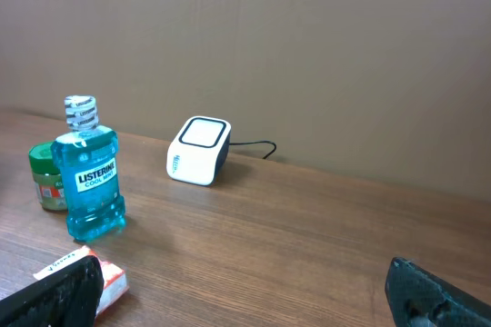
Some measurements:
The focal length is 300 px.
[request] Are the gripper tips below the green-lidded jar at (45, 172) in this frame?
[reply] yes
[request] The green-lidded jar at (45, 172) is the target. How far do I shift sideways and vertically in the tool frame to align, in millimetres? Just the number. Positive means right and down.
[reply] (-263, 100)
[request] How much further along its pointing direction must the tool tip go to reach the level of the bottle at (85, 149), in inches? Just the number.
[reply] 9.0
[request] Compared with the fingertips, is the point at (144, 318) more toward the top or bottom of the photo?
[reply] bottom
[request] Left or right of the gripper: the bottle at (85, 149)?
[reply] left
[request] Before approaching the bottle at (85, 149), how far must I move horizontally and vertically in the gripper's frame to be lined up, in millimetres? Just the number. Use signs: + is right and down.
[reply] (-178, 50)
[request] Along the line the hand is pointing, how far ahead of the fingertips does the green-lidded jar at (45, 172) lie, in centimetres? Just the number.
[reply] 27.0
